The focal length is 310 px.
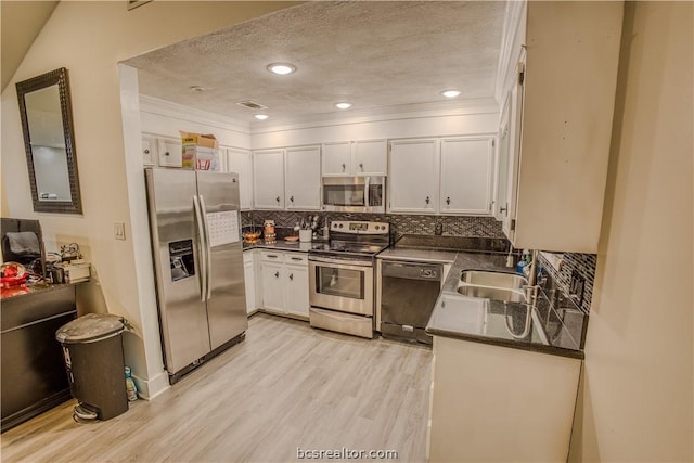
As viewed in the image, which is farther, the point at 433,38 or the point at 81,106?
the point at 81,106

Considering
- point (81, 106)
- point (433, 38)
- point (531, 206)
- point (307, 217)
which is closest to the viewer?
point (531, 206)

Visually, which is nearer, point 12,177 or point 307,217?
point 12,177

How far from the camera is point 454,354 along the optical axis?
1.48 m

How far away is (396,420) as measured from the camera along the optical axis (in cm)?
211

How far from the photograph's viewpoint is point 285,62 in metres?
2.10

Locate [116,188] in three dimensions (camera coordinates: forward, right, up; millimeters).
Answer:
(2186, -1623, 306)

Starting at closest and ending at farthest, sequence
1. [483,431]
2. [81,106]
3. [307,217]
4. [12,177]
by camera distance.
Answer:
[483,431], [81,106], [12,177], [307,217]

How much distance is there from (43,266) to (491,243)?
3850mm

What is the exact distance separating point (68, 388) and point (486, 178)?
12.8 feet

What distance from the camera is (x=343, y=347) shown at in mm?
3109

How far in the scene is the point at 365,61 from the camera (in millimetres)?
2105

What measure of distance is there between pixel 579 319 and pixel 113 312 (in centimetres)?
301

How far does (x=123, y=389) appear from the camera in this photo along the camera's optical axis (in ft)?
7.13

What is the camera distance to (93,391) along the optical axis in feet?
6.81

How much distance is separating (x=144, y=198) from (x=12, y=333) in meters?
1.19

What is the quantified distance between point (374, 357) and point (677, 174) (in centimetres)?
259

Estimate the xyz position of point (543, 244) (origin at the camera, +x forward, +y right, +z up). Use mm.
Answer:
(1216, 771, -51)

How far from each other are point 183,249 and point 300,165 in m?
1.83

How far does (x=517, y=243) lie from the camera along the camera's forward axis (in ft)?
4.06

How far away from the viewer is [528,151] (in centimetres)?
117

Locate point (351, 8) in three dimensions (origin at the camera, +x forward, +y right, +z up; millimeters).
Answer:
(1451, 23, 1045)

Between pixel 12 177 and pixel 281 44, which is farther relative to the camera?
pixel 12 177
